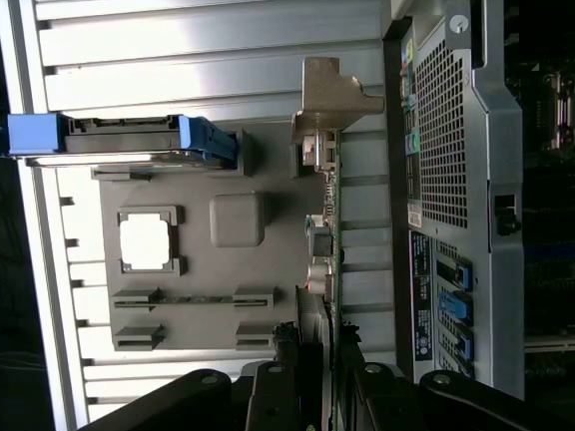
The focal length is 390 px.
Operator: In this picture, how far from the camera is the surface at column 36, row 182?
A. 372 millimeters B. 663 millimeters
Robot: A. 372 millimeters
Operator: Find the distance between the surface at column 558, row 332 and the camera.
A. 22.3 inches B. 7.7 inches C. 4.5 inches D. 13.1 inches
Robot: D. 13.1 inches
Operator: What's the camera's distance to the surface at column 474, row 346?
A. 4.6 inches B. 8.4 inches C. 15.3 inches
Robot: B. 8.4 inches
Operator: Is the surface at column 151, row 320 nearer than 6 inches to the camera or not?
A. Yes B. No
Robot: B. No
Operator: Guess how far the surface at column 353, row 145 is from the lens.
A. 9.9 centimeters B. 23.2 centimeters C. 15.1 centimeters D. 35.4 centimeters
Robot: D. 35.4 centimeters
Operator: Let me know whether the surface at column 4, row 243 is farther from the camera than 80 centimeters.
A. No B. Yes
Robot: B. Yes
